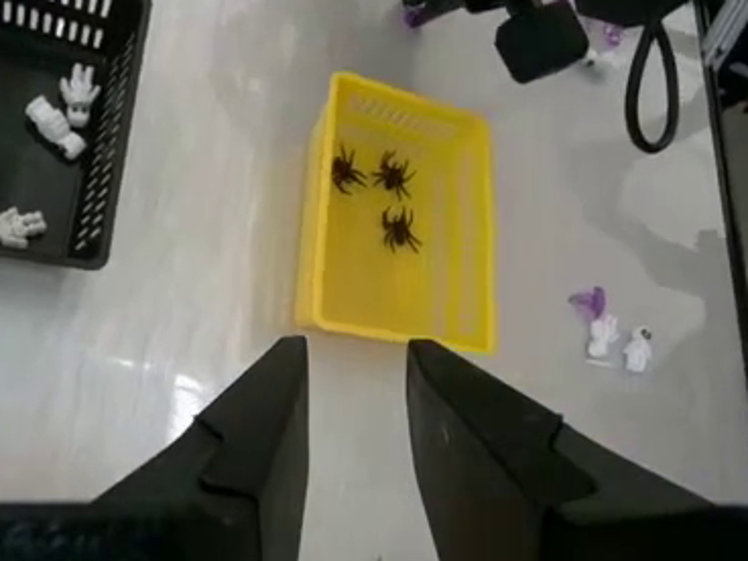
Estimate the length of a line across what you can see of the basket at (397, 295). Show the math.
Physical size: about 15.0 cm
Opposite edges: (394, 340), (414, 95)
Size in pixels = sqrt((414 - 394)^2 + (340 - 95)^2) = 246 px
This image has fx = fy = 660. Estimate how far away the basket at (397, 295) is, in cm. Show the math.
Depth = focal length * physical size / size in pixels = 660 * 15.0 / 246 = 40.2 cm
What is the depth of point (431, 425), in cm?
9.1
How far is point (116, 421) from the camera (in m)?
0.334
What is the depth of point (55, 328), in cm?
33.4
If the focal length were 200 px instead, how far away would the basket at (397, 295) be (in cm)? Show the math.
Depth = focal length * physical size / size in pixels = 200 * 15.0 / 246 = 12.2 cm
